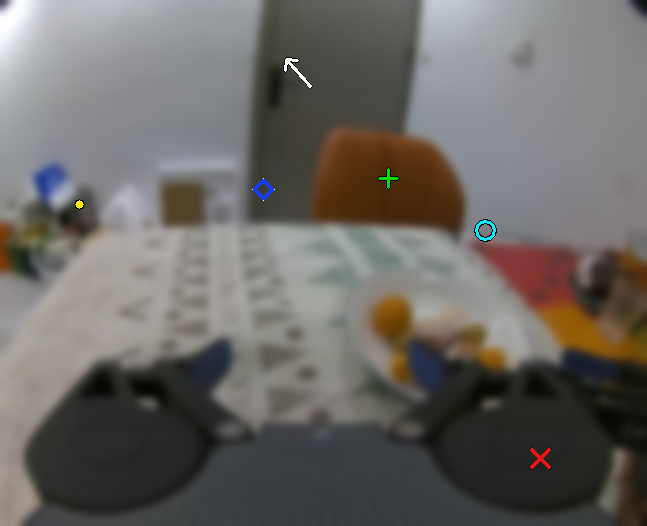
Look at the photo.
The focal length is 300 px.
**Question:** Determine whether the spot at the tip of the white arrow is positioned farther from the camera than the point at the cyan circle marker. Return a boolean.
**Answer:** true

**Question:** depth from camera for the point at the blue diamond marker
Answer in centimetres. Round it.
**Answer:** 169cm

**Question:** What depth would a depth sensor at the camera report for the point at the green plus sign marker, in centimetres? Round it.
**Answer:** 82cm

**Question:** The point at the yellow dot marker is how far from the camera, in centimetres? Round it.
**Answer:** 127cm

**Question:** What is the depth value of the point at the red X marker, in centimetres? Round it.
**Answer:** 4cm

